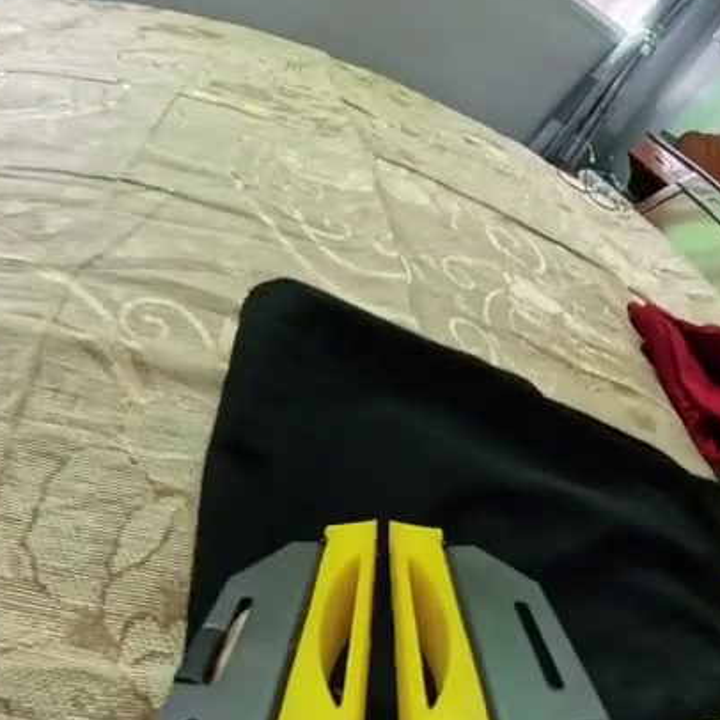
farther from camera: point (x=655, y=259) or point (x=84, y=516)? Point (x=655, y=259).
Point (x=715, y=447) is it farther from camera than point (x=350, y=406)? (yes/no) Yes.
Given point (x=224, y=527) and point (x=547, y=172), return the one farther from the camera. Point (x=547, y=172).
For the log: distance between point (x=715, y=447) and point (x=84, y=516) (mm)? A rough figure will do. 701 mm.
What's the z-distance of point (x=318, y=451) from the camera (mm)? A rough figure will do. 252 mm.
